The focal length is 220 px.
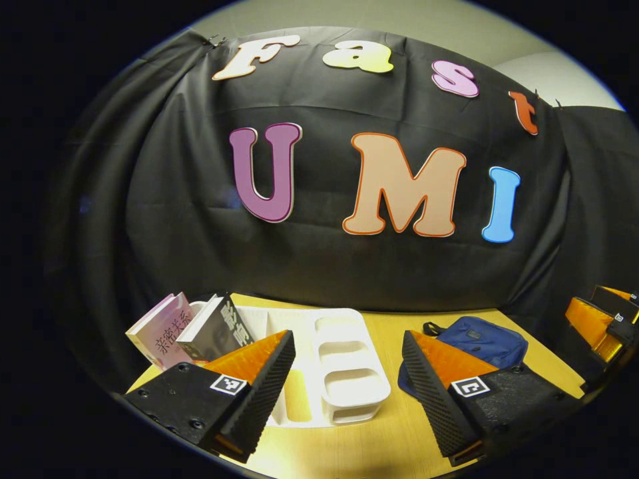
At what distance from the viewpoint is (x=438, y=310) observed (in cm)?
64.1

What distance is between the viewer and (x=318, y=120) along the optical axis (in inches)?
18.86

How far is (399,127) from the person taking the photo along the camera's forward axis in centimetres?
46.5

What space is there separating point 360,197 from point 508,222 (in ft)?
1.656

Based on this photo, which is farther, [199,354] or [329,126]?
[329,126]

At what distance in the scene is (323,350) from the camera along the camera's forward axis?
0.315 metres

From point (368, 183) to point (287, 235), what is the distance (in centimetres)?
27.3

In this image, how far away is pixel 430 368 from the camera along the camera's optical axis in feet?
0.253

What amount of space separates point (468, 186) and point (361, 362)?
0.587 metres

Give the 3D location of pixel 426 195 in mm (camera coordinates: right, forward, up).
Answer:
(288, 516, 139)

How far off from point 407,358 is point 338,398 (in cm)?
21.4

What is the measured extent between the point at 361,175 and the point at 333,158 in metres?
0.090

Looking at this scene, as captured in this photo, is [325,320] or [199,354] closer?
[199,354]

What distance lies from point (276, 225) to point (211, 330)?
1.264 feet

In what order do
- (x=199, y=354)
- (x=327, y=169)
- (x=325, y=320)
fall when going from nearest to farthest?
(x=199, y=354) → (x=325, y=320) → (x=327, y=169)

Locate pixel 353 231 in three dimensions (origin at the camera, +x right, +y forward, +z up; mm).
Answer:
(90, 570, 24)

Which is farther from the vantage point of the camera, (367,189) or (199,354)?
(367,189)

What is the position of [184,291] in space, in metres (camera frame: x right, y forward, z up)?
(-0.476, 0.615, -0.193)

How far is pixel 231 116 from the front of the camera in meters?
0.492

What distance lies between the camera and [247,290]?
0.672 meters

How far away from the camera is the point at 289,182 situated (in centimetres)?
53.7

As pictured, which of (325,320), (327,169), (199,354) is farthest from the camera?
(327,169)

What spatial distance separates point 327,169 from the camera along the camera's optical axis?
520mm
